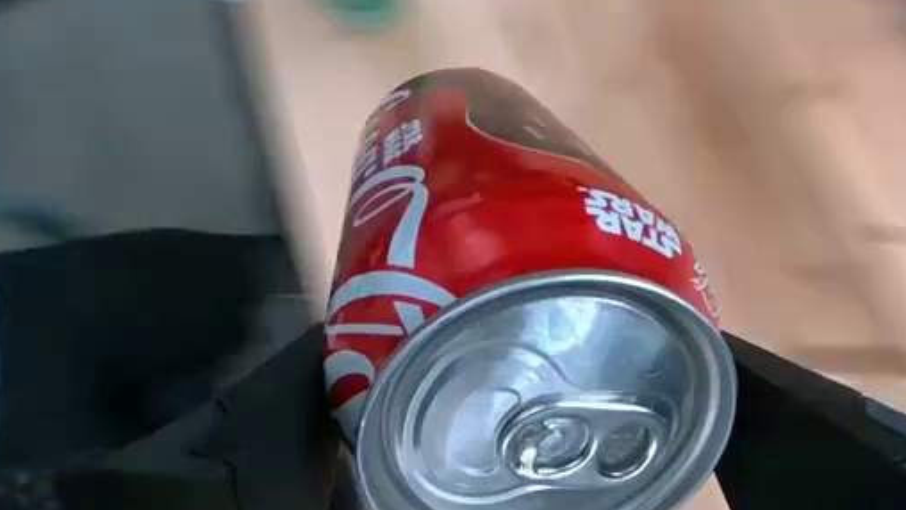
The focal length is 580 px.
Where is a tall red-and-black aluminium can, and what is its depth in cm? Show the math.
Pixel: (530, 370)
Edge pixels: (325, 372), (693, 257)
Apparent span = sqrt((693 - 325)^2 + (372 - 257)^2) = 386 px
True span ≈ 5.7 cm
Depth = focal length * true span / apparent span = 580 * 5.7 / 386 = 8.6 cm
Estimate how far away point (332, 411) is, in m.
0.08
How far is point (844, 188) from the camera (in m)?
0.39
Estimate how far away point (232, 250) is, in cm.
48.6
